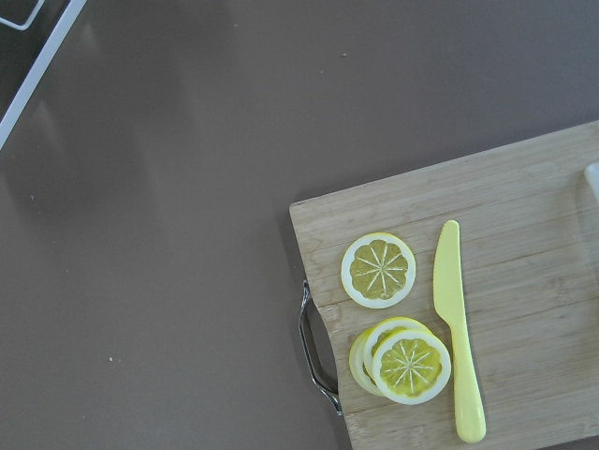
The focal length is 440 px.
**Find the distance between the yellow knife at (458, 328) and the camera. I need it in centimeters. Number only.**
33.6

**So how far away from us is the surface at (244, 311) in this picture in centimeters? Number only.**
36.6

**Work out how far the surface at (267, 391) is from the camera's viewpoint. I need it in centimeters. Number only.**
36.7

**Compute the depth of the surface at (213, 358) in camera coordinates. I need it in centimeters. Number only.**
36.9

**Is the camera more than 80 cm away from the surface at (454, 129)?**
No

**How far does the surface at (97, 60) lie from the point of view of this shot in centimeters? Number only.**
36.3

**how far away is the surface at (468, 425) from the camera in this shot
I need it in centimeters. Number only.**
33.7

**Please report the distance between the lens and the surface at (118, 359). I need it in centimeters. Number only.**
37.4

